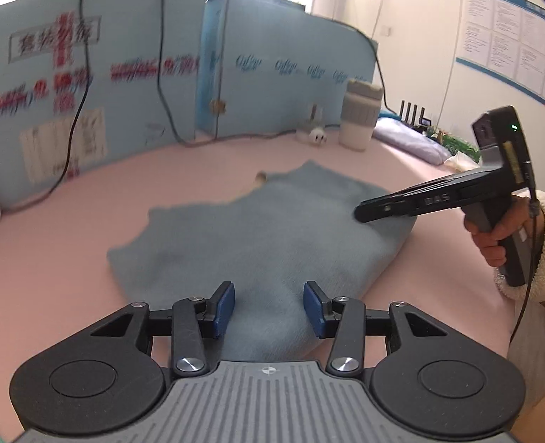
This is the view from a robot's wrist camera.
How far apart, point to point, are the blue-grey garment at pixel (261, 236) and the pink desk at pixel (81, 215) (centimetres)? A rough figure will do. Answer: 20 centimeters.
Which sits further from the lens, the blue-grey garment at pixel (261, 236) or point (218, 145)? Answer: Point (218, 145).
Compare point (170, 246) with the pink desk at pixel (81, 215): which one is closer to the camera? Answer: Point (170, 246).
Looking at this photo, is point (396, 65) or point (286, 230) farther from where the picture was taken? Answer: Point (396, 65).
